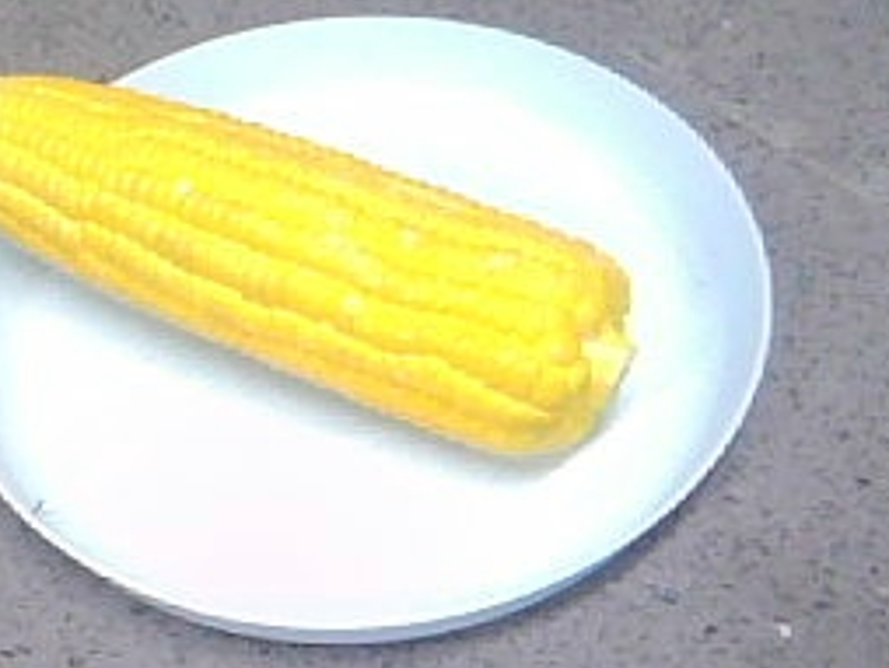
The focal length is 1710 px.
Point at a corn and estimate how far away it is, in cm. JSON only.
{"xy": [379, 285], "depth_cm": 34.5}
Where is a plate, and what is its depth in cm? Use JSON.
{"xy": [225, 491], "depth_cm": 37.4}
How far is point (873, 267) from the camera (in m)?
0.398
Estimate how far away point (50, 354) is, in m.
0.400
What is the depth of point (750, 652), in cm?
34.4
